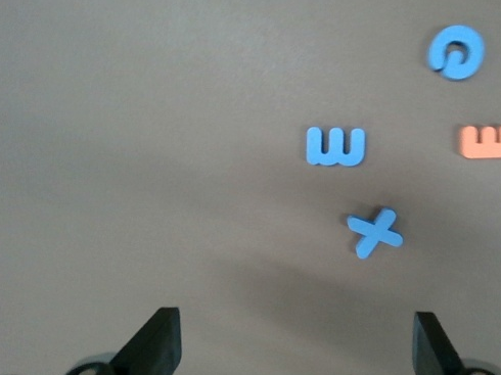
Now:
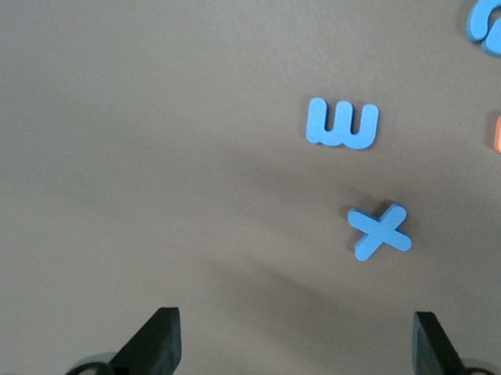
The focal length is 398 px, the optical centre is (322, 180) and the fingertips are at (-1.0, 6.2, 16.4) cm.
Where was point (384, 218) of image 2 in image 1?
[377, 221]
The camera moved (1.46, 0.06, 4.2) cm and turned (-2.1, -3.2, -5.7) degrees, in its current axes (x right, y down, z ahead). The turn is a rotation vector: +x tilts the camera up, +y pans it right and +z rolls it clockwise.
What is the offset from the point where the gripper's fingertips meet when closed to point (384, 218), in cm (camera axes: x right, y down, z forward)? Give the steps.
Same point in image 1: (377, 221)
Lens distortion: small
Corrected for the turn = (377, 221) rotated by (2.1, 3.2, 5.7) degrees = (396, 213)
Parallax in x = 396 - 384 = 12 px
Pixels from centre = 396 - 322 = 74 px
Depth = (focal length * move right - pixels from centre * move ahead) / parallax = (398 * 1.46 - 74 * 4.2) / 12 = (581.08 - 310.8) / 12 = 270.28 / 12 = 22.5 cm
Right of the camera = (x - centre x) * depth / focal length = (384 - 322) * 22.5 / 398 = 3.5 cm
Down from the camera = (y - centre y) * depth / focal length = (218 - 180) * 22.5 / 398 = 2.1 cm
From the fingertips = (right, down, depth) - fingertips = (3.5, 2.1, 22.5) - (-1.0, 6.2, 16.4) = (4.5, -4.1, 6.1) cm
Between the fingers? no
